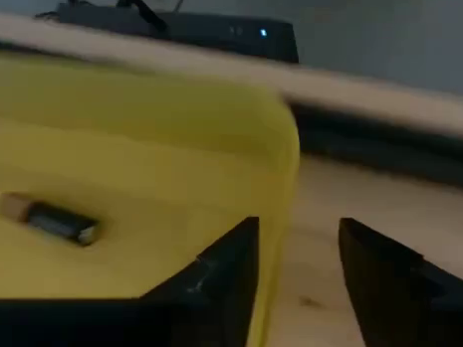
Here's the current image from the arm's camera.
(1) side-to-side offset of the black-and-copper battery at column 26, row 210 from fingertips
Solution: left 13.2 centimeters
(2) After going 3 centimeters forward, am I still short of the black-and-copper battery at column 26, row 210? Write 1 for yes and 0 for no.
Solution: 1
